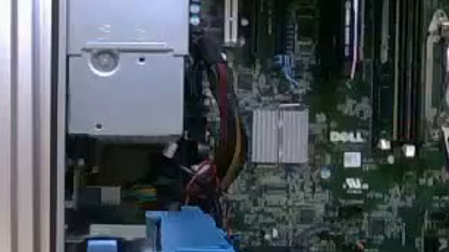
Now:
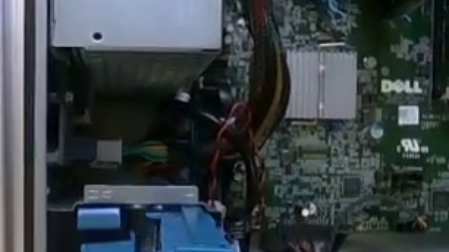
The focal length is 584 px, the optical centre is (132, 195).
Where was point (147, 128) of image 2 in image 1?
[141, 171]
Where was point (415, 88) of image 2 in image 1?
[358, 138]
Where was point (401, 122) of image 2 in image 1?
[346, 165]
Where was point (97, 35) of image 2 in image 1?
[99, 125]
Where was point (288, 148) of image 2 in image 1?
[255, 185]
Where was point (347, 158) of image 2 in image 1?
[302, 193]
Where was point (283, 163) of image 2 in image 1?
[252, 197]
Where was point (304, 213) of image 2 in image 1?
[267, 236]
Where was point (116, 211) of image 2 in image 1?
[114, 242]
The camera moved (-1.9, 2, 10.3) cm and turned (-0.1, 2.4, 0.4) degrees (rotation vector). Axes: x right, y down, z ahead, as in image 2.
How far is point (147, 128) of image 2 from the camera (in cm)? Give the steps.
Same point in image 1: (141, 171)
Lens distortion: small
Corrected for the turn = (141, 171) rotated by (0.1, -2.4, -0.4) degrees = (116, 170)
Shift in y = 170 - 128 = 42 px
Pixels from centre = 170 - 195 = -25 px
Depth = (focal length * move down - pixels from centre * move ahead) / shift = (584 * 2 - (-25) * 10.3) / 42 = (1168 - (-257.5)) / 42 = 1425.5 / 42 = 33.9 cm
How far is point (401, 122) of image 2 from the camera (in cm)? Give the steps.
Same point in image 1: (346, 165)
Lens distortion: small
Corrected for the turn = (346, 165) rotated by (0.1, -2.4, -0.4) degrees = (318, 163)
Shift in x = 318 - 401 = -83 px
Pixels from centre = 318 - 132 = 186 px
Depth = (focal length * move right - pixels from centre * move ahead) / shift = (584 * (-1.9) - 186 * 10.3) / (-83) = (-1109.6 - 1915.8) / (-83) = -3025.4 / (-83) = 36.5 cm
